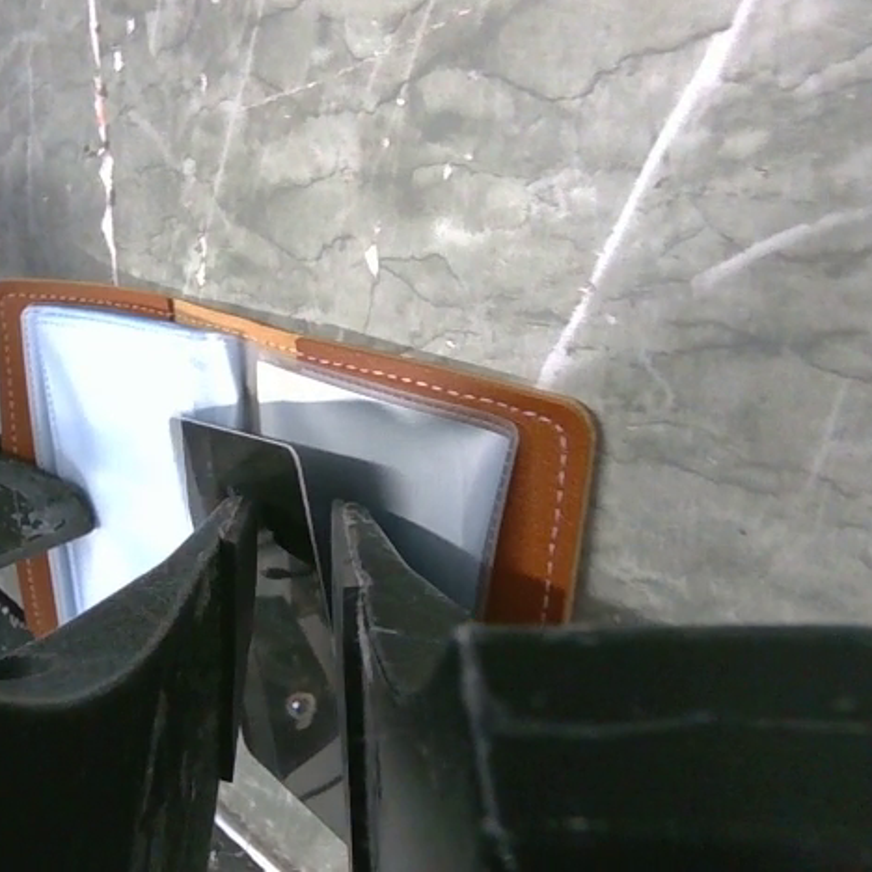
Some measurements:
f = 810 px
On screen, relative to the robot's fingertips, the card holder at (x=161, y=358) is higher.
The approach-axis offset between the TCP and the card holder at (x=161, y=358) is 1.7 inches.
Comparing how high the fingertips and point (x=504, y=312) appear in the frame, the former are lower.
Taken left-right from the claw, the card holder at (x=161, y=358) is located 1.2 inches to the left.
